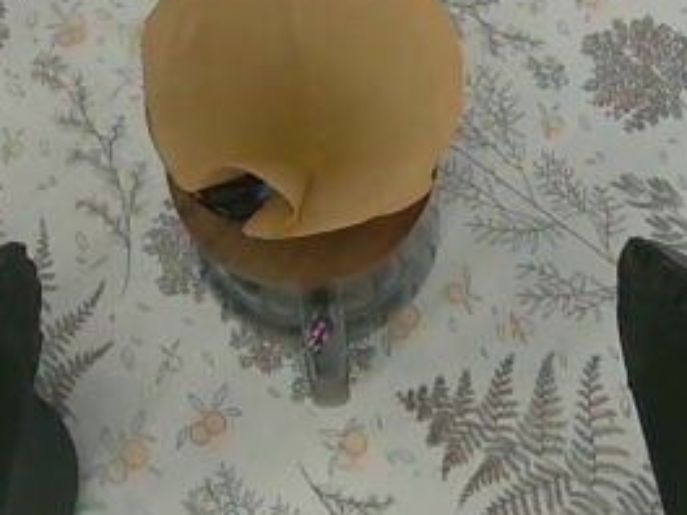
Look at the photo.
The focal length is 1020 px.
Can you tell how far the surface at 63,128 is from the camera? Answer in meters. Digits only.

0.490

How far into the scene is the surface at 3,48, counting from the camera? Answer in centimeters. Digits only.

50.1

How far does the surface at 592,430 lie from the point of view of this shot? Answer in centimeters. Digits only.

45.0

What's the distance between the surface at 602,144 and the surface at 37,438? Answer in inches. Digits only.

11.3

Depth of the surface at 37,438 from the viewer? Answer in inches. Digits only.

17.4

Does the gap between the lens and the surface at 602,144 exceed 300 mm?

Yes

